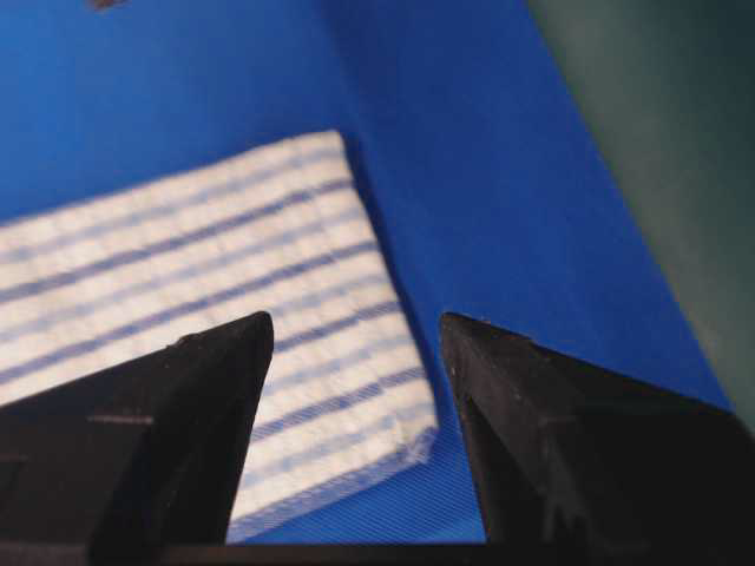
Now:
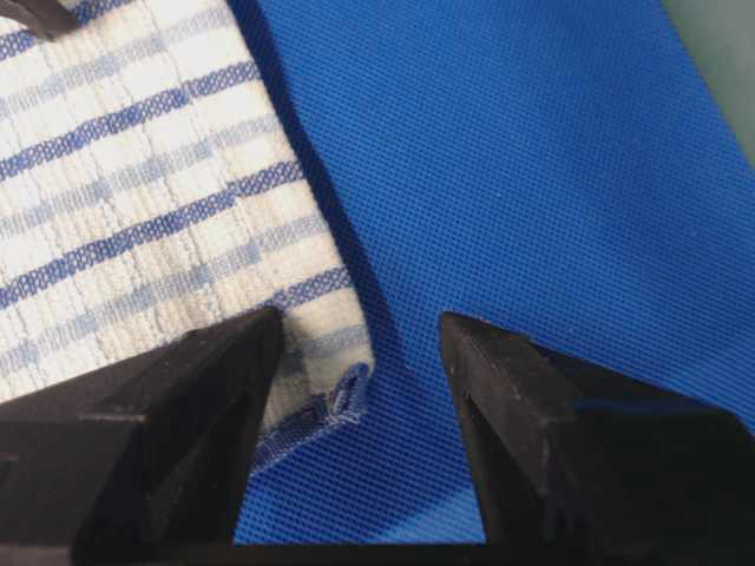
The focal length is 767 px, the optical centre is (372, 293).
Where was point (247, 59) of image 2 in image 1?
[372, 239]
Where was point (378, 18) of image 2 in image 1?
[451, 216]
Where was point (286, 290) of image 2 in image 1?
[385, 378]
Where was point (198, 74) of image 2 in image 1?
[342, 246]
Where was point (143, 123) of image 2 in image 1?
[306, 272]
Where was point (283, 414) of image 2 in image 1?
[379, 454]
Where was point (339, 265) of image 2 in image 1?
[420, 365]
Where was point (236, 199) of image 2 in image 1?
[359, 321]
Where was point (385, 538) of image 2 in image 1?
[439, 537]
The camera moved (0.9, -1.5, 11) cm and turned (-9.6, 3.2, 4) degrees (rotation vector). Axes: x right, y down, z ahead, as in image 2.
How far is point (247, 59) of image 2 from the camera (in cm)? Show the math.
Match in image 1: (372, 239)
Lens distortion: small
Without the rotation = (372, 239) rotated by (9.6, -3.2, -4) degrees = (320, 109)
Disparity in x = 320 - 247 = 73 px
Pixels from centre = 320 - 372 = -52 px
Depth = (focal length × move right - pixels from centre × move ahead) / disparity = (767 × 0.9 - (-52) × 11) / 73 = (690.3 - (-572)) / 73 = 1262.3 / 73 = 17.3 cm
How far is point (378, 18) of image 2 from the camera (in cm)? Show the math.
Match in image 1: (451, 216)
Lens distortion: small
Without the rotation = (451, 216) rotated by (9.6, -3.2, -4) degrees = (399, 79)
Disparity in y = 79 - 18 = 61 px
Pixels from centre = 79 - 293 = -214 px
Depth = (focal length × move down - pixels from centre × move ahead) / disparity = (767 × (-1.5) - (-214) × 11) / 61 = (-1150.5 - (-2354)) / 61 = 1203.5 / 61 = 19.7 cm
